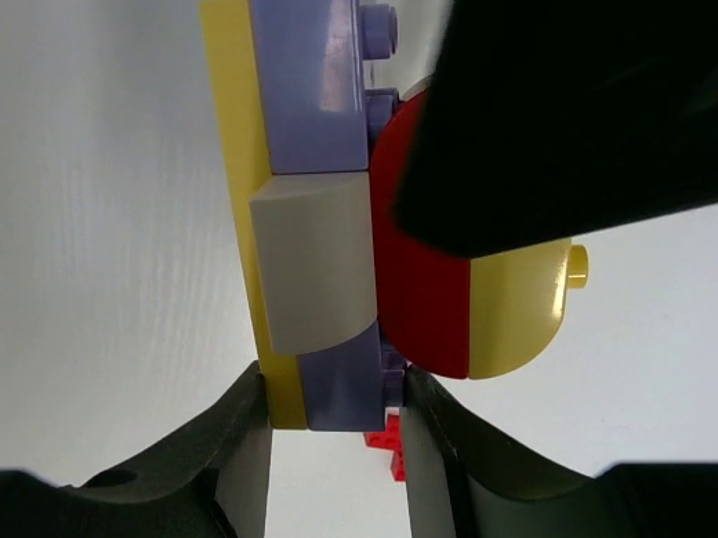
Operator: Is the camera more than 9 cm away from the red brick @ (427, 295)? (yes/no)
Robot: yes
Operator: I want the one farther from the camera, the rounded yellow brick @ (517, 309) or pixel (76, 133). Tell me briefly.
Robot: Pixel (76, 133) is further.
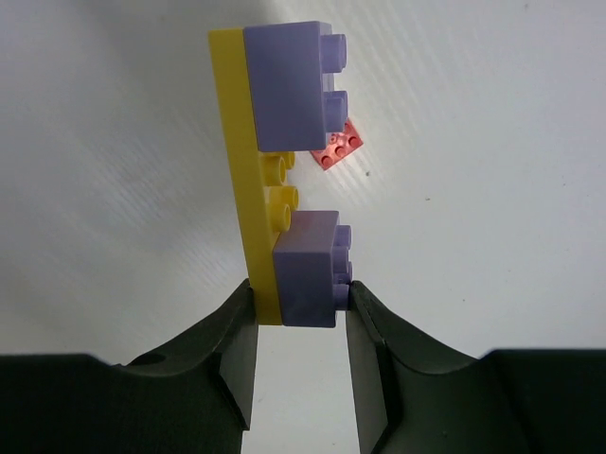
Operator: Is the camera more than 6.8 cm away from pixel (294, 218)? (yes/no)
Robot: yes
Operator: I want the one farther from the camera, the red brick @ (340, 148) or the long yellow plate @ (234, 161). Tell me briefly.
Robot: The red brick is further.
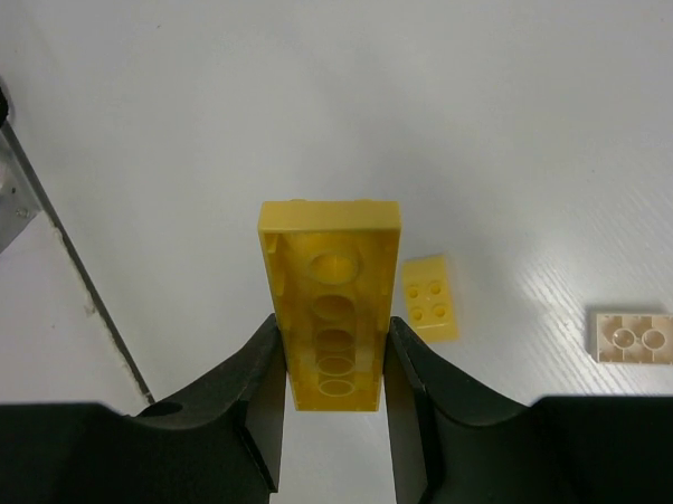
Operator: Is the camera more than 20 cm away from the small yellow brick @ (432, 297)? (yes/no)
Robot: yes
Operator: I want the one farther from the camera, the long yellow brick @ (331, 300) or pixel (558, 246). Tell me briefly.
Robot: Pixel (558, 246) is further.
